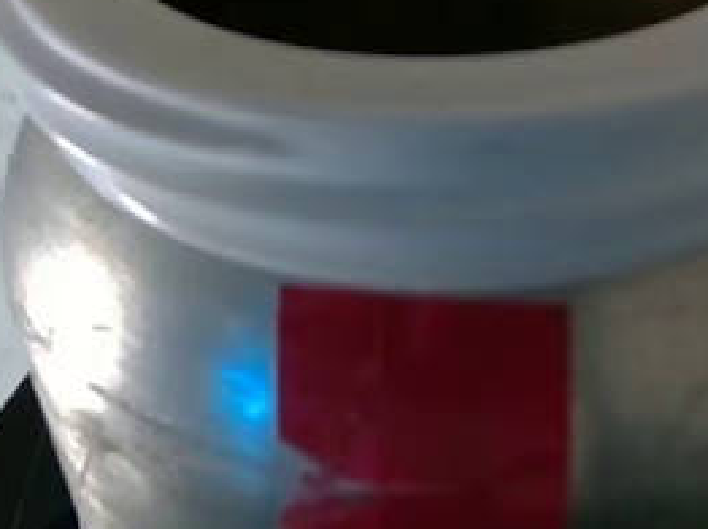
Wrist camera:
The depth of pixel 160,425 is 2.6in.
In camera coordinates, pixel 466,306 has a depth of 2.4in.
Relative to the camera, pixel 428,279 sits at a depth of 2.4in.
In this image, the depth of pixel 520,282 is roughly 2.4in.
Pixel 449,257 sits 2.4in from the camera.
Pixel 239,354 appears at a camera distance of 2.5in.
